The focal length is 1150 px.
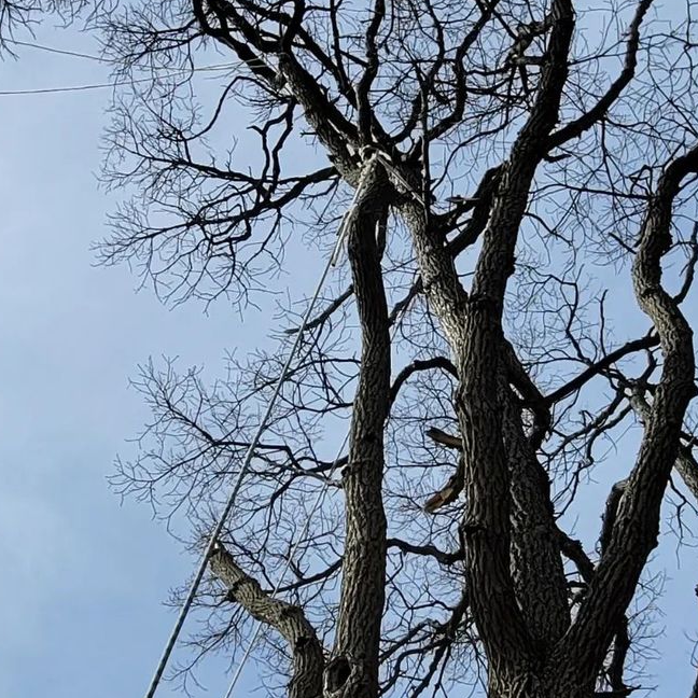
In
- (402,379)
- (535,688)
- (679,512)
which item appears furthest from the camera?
(679,512)

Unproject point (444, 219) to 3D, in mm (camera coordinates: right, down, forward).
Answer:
(454, -616, 5428)

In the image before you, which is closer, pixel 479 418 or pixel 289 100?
pixel 479 418

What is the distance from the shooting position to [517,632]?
11.0ft

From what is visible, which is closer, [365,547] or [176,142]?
[365,547]

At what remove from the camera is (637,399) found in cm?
617

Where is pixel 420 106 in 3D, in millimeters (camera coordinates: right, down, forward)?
(318, -1076, 5072)

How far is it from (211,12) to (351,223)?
1.50 m

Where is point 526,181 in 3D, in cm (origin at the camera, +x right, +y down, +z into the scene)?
(71, -67, 454)

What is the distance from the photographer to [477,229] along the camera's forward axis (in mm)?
5667

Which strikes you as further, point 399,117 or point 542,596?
point 399,117

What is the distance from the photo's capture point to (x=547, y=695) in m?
3.26

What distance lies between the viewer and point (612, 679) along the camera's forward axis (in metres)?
5.25

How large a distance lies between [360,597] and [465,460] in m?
0.57

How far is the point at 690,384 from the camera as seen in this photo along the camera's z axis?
13.0ft

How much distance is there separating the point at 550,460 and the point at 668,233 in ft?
6.73

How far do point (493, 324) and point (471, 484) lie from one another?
0.73m

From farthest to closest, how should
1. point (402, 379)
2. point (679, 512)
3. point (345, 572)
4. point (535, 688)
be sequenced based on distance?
1. point (679, 512)
2. point (402, 379)
3. point (345, 572)
4. point (535, 688)

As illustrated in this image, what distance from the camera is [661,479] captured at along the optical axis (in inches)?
146

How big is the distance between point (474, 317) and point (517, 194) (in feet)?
2.23

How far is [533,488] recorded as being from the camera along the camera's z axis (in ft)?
13.9

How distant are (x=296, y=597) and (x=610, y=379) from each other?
2.17m

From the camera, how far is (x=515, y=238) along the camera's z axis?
443 centimetres
